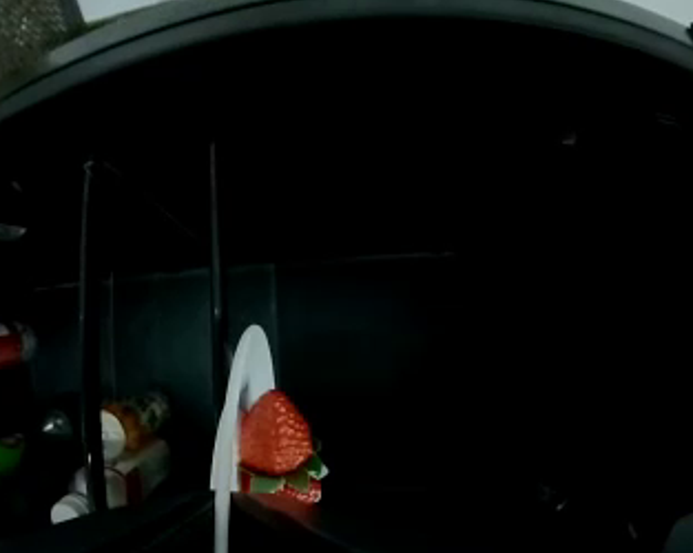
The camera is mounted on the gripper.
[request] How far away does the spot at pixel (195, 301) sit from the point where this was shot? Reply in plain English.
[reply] From the viewpoint of this photo, the spot at pixel (195, 301) is 0.357m away.
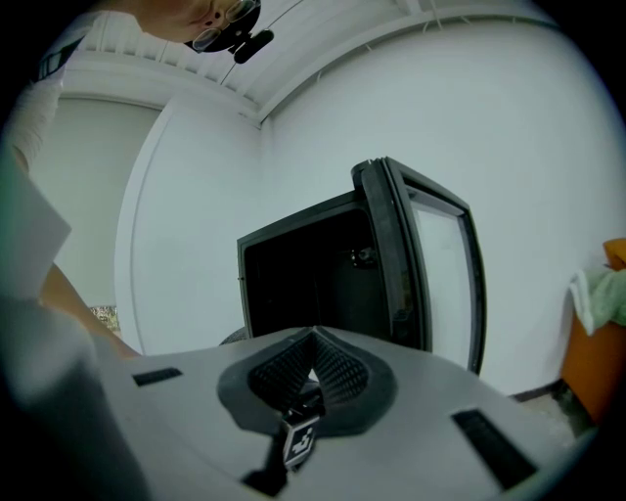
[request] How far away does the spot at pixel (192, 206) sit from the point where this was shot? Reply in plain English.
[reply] From the viewpoint of this photo, the spot at pixel (192, 206) is 0.756m away.
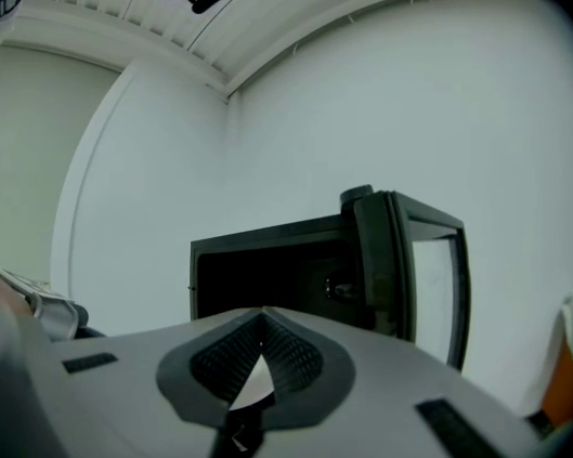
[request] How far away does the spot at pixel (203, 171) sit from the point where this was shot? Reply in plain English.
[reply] From the viewpoint of this photo, the spot at pixel (203, 171) is 1.042m away.
